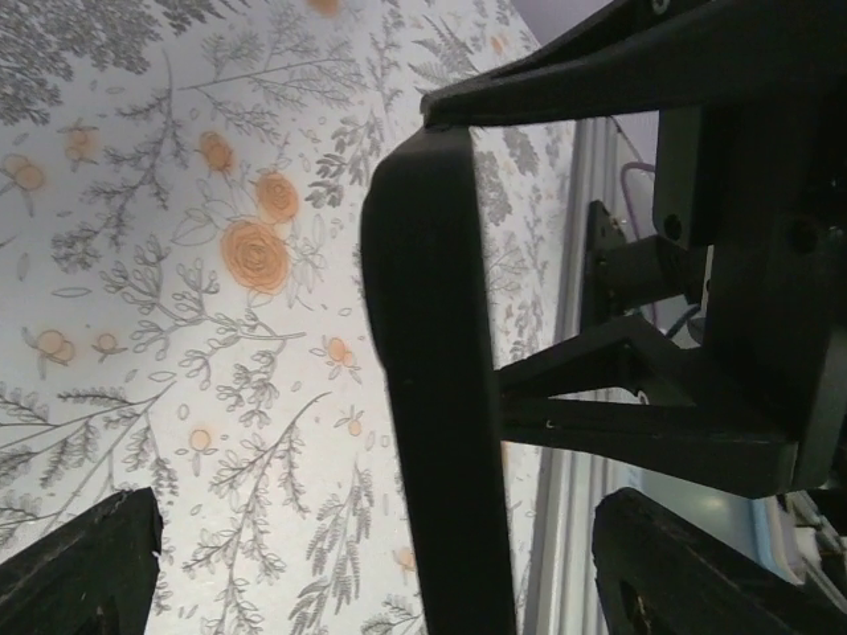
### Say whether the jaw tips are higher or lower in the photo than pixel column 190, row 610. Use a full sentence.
In the photo, the jaw tips appear higher than pixel column 190, row 610.

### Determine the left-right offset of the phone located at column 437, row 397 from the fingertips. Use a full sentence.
The side offset from the fingertips to the phone located at column 437, row 397 works out to 0.6 centimeters to the right.

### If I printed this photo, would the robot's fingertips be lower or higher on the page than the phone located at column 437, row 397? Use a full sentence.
The robot's fingertips are lower in the photo.

